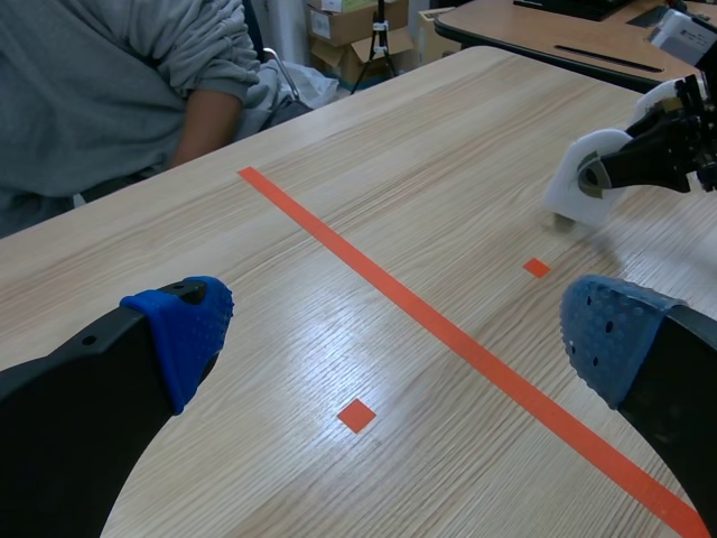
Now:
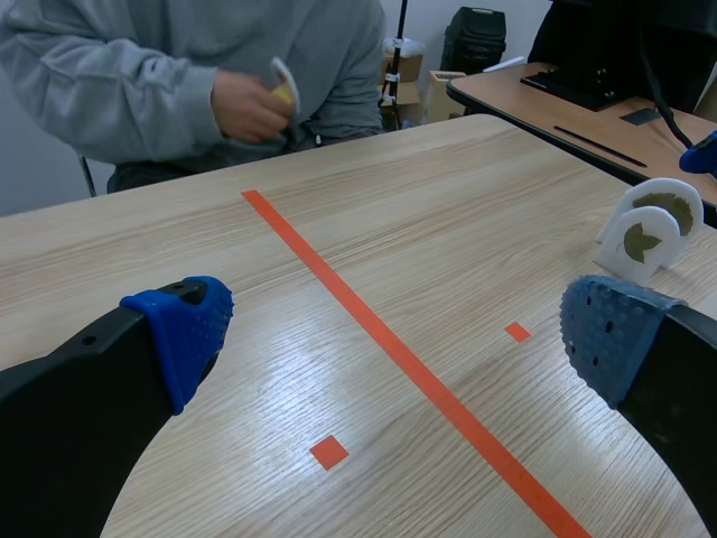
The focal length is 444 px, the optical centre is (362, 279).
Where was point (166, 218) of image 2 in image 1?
[166, 209]
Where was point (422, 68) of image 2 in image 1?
[411, 11]
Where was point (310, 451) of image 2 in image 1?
[338, 417]
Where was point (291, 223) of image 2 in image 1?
[291, 194]
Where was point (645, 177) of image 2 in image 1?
[658, 83]
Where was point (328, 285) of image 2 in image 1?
[336, 250]
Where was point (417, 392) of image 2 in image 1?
[438, 344]
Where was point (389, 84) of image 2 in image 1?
[378, 34]
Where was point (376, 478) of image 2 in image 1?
[407, 434]
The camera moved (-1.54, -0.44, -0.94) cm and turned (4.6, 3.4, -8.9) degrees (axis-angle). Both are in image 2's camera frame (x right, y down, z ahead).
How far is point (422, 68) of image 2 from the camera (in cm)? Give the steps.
In image 1: (411, 11)
Lens distortion: small
Corrected for the turn = (411, 11) rotated by (-4.6, -3.4, 8.9) degrees = (419, 67)
Parallax in x = 419 - 422 = -3 px, too small to triangulate
Estimated depth ≈ 226.6 cm
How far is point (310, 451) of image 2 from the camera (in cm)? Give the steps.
In image 1: (338, 417)
Lens distortion: small
Corrected for the turn = (338, 417) rotated by (-4.6, -3.4, 8.9) degrees = (286, 450)
Parallax in x = 286 - 310 = -24 px
Pixels from centre = 286 - 362 = -76 px
Depth = (focal length * move right - pixels from centre * move ahead) / parallax = (444 * (-1.54) - (-76) * (-0.94)) / (-24) = (-683.76 - 71.44) / (-24) = -755.2 / (-24) = 31.5 cm
